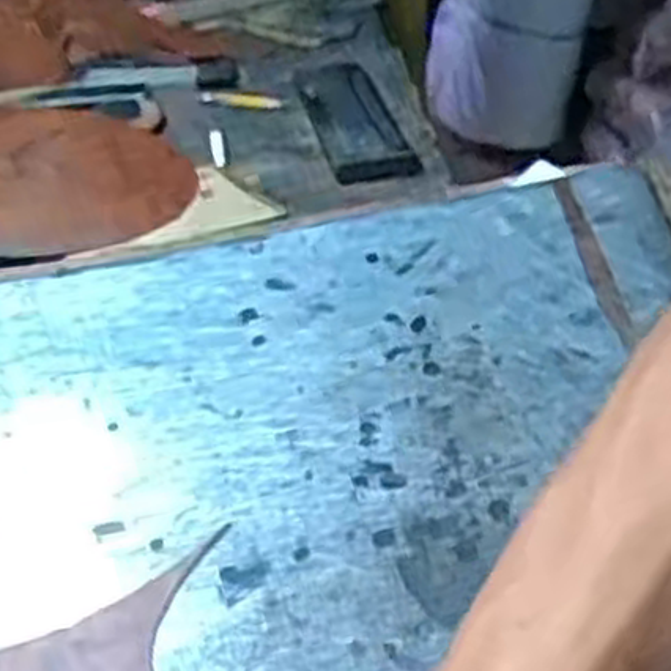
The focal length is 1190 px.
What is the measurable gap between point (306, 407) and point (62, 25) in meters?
0.536

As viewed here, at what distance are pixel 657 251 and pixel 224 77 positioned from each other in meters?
0.396

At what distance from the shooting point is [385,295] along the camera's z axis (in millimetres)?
629

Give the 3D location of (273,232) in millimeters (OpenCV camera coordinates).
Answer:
(-34, -58, 688)

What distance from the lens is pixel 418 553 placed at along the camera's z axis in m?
0.500

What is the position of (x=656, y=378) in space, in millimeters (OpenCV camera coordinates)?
(87, 12, 314)

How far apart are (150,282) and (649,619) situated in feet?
1.394

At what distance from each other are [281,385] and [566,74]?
1874 mm

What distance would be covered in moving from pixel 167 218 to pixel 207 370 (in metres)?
0.178

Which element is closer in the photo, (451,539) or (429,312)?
(451,539)

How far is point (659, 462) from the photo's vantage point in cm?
29.8

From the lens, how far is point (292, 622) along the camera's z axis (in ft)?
1.581

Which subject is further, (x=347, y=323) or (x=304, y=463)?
(x=347, y=323)

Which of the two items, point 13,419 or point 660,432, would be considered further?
point 13,419

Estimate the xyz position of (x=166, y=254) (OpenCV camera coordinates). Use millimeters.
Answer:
(-93, -45, 679)

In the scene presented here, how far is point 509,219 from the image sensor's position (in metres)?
0.659

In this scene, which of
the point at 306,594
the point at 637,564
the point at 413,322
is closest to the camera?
the point at 637,564

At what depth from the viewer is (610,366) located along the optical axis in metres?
0.568

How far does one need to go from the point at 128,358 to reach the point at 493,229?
208 millimetres

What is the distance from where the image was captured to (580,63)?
2.316 meters

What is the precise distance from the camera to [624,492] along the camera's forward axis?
0.986 ft

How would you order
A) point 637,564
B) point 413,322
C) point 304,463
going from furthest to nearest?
point 413,322
point 304,463
point 637,564

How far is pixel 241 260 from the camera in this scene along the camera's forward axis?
2.195 ft
